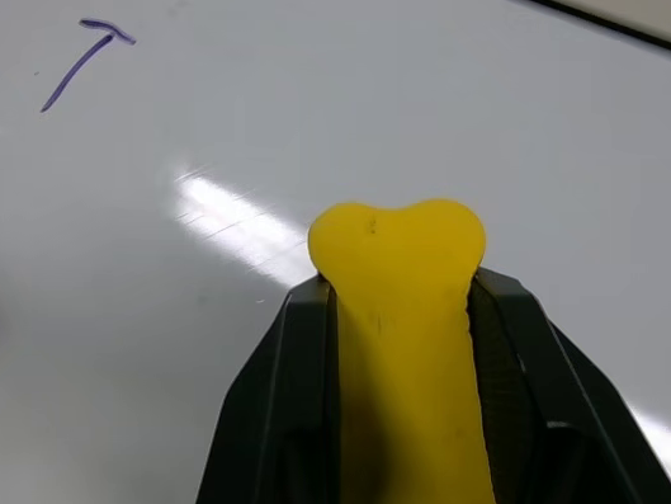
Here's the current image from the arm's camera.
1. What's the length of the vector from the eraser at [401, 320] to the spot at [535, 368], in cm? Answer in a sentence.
The Euclidean distance from the eraser at [401, 320] to the spot at [535, 368] measures 2.8 cm.
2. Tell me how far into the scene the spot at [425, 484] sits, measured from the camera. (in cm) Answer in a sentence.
The distance between the lens and the spot at [425, 484] is 8.0 cm.
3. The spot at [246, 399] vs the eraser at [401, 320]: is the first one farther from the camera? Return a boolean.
False
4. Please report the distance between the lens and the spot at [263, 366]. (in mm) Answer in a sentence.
The camera is separated from the spot at [263, 366] by 71 mm.
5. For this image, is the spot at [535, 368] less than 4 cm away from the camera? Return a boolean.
False
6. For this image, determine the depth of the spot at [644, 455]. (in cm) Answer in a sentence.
The spot at [644, 455] appears at a camera distance of 5.9 cm.
